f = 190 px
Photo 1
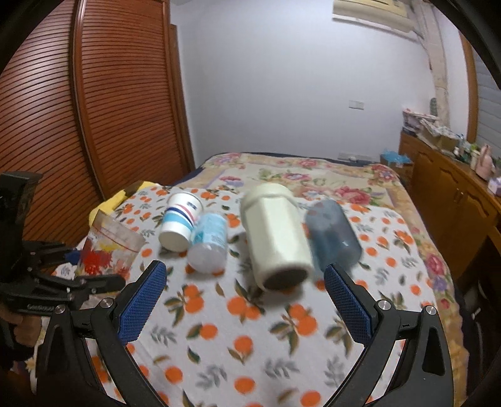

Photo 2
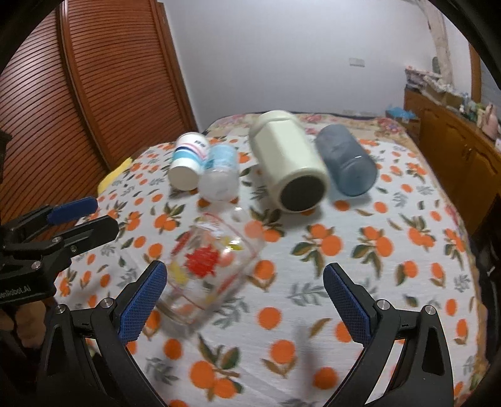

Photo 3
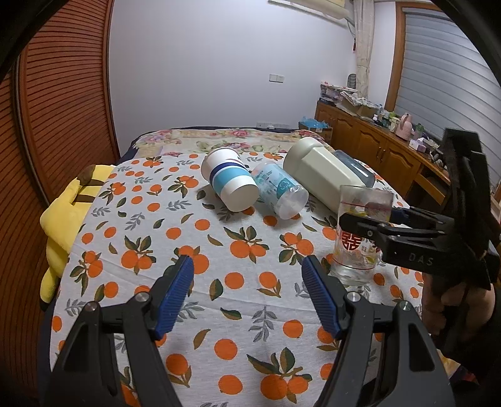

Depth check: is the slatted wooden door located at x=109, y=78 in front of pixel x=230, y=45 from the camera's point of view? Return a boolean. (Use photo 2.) true
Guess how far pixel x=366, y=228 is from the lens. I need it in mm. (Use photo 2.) 192 millimeters
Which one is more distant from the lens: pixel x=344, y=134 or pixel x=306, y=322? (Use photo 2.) pixel x=344, y=134
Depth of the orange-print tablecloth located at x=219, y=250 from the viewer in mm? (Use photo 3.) 227 millimeters
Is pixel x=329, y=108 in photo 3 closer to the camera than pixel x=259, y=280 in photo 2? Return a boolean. false
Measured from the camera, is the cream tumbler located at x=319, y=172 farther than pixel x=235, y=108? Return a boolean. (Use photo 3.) false
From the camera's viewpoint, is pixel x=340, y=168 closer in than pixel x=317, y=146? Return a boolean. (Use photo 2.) true
